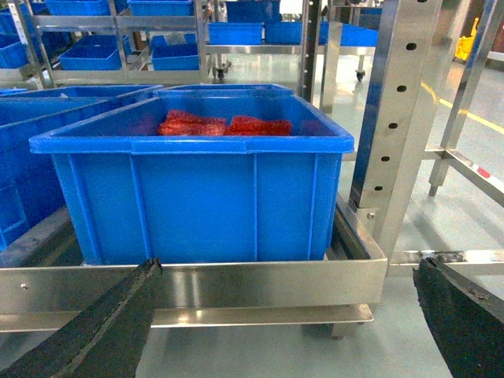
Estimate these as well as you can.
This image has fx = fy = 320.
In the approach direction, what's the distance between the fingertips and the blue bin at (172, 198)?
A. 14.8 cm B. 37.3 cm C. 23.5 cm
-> C
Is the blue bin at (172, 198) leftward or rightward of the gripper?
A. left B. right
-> A
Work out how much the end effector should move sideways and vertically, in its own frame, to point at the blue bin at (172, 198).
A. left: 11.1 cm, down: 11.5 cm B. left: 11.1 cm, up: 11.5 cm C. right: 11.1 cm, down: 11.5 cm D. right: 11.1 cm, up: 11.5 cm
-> A
